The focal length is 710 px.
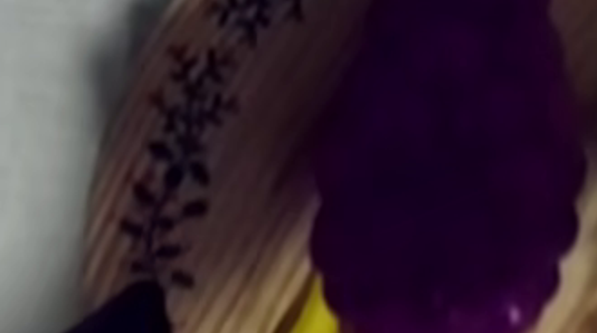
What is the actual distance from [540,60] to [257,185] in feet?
0.272

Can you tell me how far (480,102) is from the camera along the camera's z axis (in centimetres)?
14.0

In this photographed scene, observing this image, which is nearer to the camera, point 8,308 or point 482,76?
point 482,76

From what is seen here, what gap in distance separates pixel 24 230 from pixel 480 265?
140 mm

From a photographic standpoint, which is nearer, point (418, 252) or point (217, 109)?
point (418, 252)

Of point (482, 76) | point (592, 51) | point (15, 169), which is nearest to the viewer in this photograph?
point (482, 76)

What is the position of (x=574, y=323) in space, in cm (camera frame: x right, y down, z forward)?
(8.6, 5.1, 20.8)

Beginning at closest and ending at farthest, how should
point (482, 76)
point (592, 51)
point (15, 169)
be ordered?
point (482, 76) < point (592, 51) < point (15, 169)

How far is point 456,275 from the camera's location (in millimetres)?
144

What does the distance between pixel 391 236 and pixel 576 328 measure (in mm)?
99

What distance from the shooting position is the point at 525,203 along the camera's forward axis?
5.50 inches

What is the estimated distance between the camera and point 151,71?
0.577 feet

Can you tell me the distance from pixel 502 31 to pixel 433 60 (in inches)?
0.62

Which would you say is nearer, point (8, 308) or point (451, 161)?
point (451, 161)

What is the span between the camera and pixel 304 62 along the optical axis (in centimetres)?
17.7

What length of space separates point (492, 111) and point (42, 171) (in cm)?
13.2

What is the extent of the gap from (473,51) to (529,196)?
0.106ft

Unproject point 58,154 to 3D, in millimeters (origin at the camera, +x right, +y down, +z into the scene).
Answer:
(-71, -3, 198)

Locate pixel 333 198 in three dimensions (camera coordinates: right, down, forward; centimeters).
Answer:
(0.8, 0.7, 15.5)

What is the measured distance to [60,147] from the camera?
19.7cm

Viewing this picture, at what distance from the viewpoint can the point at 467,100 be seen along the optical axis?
141 millimetres

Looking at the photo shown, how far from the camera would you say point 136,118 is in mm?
180

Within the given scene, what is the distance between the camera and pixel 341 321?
163 mm
